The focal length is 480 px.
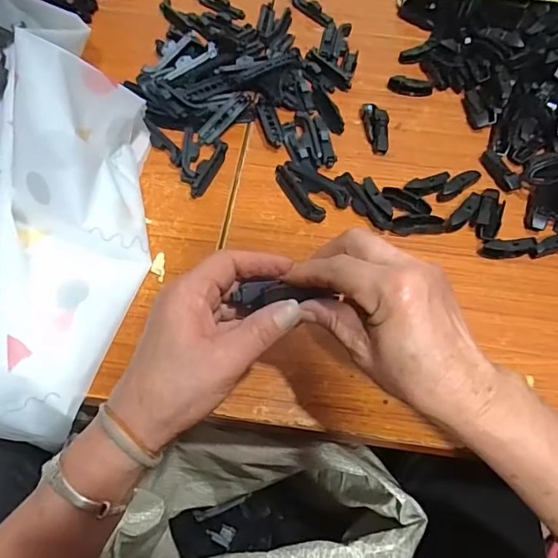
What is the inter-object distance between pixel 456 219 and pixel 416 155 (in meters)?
0.098

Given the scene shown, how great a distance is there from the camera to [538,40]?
0.541 meters

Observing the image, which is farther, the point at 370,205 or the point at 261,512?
the point at 261,512

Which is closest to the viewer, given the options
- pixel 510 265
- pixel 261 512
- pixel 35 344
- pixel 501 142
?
pixel 35 344

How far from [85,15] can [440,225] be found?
1.663ft

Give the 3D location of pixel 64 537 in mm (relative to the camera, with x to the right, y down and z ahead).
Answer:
(-114, 137, 253)

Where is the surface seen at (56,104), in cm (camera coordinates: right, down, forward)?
(-17.2, -13.4, 36.8)

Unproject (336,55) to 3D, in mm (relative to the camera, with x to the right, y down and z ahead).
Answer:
(68, -265, 567)

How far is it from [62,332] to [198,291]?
0.583ft

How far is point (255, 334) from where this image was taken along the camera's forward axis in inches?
11.20

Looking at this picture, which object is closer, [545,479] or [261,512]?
[545,479]

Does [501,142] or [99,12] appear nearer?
[501,142]

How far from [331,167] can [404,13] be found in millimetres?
287

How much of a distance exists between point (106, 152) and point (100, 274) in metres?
0.119

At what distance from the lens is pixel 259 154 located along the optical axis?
0.510 meters

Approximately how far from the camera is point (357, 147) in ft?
1.705

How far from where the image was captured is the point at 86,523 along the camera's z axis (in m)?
0.261

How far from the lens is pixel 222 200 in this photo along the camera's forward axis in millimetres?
480

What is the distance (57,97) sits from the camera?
36.7cm

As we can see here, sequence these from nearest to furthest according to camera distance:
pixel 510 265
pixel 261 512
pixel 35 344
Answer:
pixel 35 344
pixel 510 265
pixel 261 512

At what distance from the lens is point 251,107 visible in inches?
20.38

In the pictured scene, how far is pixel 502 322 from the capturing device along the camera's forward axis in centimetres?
42.5

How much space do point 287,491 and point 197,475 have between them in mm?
149
